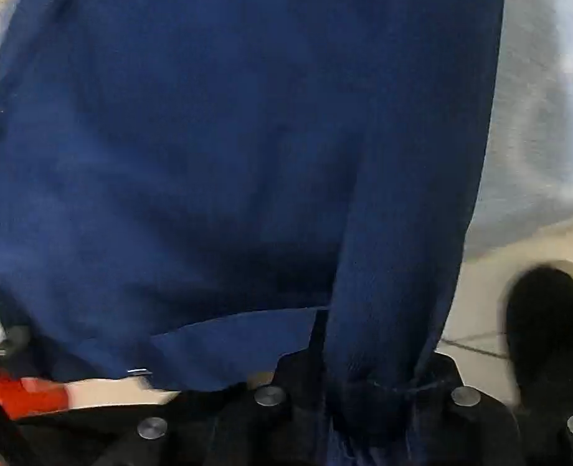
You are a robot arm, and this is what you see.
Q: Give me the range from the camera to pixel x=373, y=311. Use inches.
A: About 3.6 inches.
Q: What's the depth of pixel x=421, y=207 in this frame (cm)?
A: About 8.4 centimetres.
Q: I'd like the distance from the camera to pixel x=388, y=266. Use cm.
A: About 8.9 centimetres.
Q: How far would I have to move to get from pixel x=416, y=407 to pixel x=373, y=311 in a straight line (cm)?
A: About 2.6 centimetres.
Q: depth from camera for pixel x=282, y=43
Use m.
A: About 0.117 metres.
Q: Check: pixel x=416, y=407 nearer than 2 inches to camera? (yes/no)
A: No.
